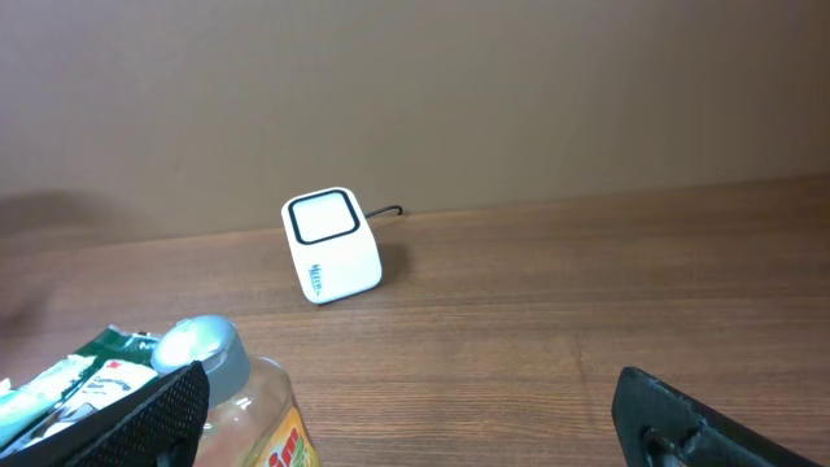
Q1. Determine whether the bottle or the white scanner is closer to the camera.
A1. bottle

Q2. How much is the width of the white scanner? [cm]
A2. 8.9

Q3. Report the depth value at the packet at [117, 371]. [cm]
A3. 37.9

